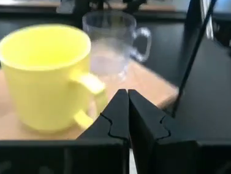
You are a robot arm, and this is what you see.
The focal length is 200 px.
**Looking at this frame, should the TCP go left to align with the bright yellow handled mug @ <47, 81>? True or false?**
true

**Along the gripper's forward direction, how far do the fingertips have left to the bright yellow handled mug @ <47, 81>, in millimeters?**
66

